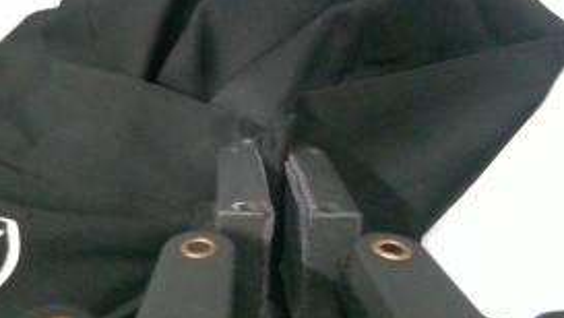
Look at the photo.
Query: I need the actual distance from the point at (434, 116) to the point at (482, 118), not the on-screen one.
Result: 0.4 in
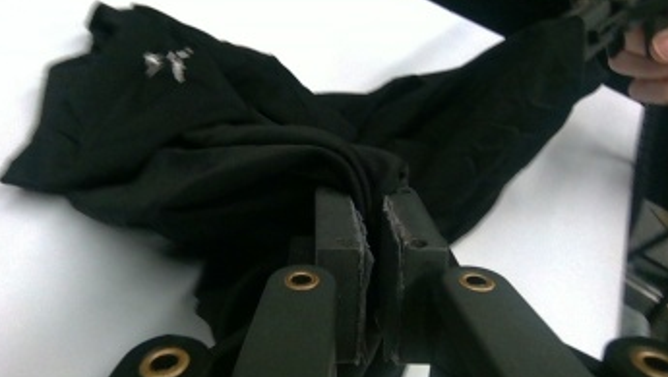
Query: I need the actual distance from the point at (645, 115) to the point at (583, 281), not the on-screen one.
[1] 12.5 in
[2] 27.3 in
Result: [1] 12.5 in
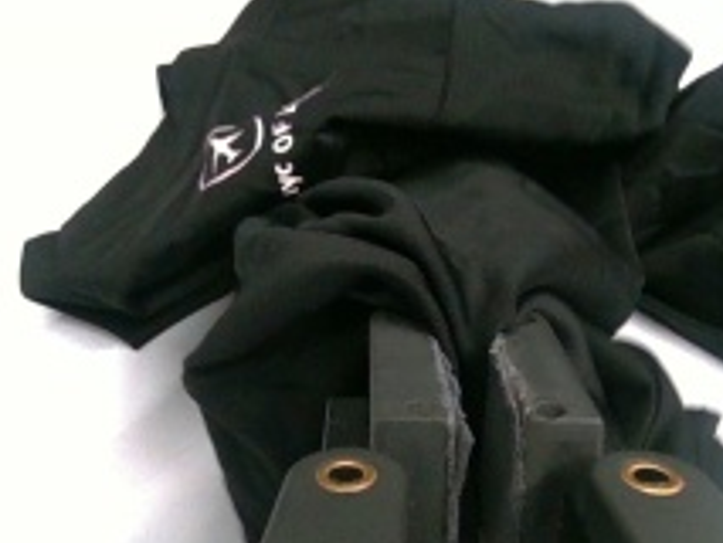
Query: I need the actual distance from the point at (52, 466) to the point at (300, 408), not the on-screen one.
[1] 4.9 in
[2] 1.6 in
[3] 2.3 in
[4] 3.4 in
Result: [4] 3.4 in
